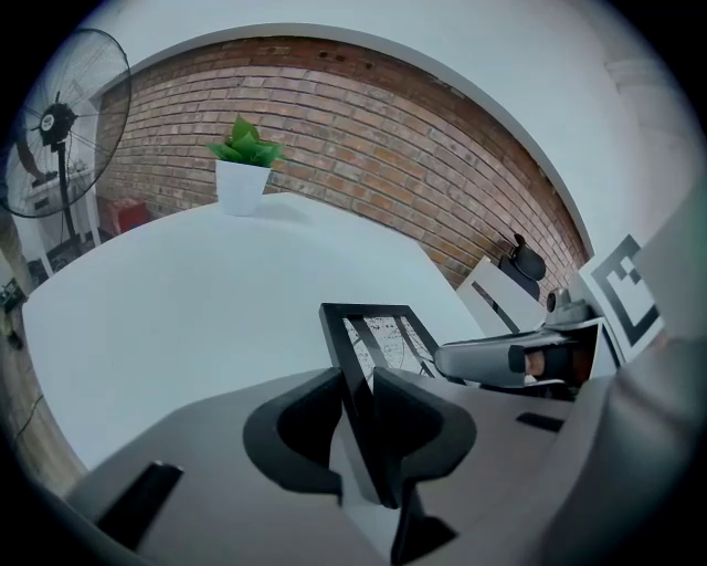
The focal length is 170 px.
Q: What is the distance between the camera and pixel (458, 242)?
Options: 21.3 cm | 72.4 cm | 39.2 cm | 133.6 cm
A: 72.4 cm
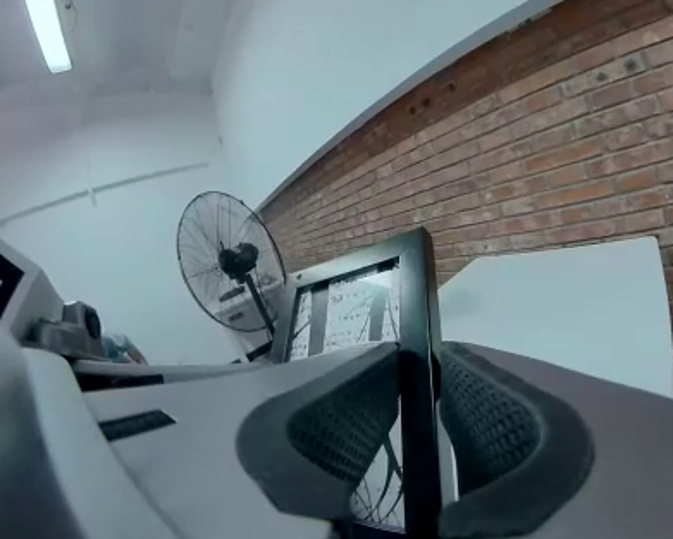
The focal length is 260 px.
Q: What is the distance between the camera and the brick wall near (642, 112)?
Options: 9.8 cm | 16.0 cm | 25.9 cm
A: 25.9 cm
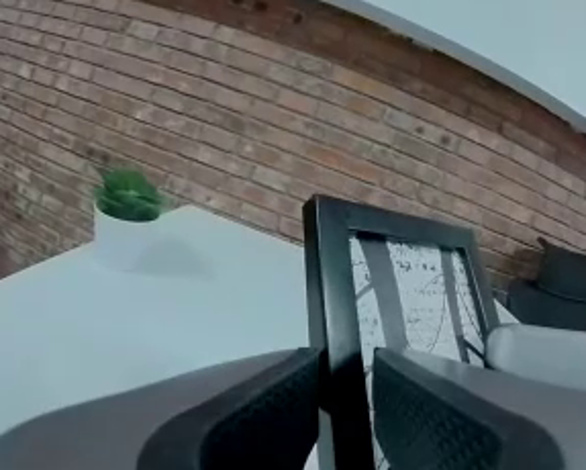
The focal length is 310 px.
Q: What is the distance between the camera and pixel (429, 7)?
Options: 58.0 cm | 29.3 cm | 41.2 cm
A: 58.0 cm
